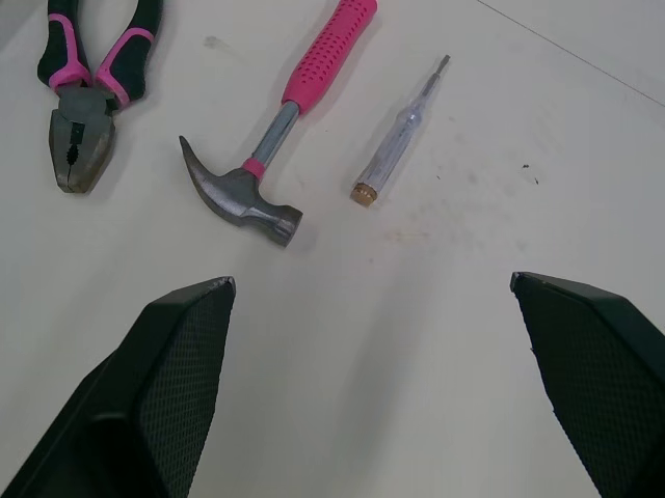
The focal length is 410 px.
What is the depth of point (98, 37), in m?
0.225
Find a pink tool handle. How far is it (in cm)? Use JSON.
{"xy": [322, 62], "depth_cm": 23.9}
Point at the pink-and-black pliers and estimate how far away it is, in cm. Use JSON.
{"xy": [81, 132], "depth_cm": 19.7}
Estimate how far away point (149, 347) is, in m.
0.064
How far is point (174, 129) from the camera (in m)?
0.218
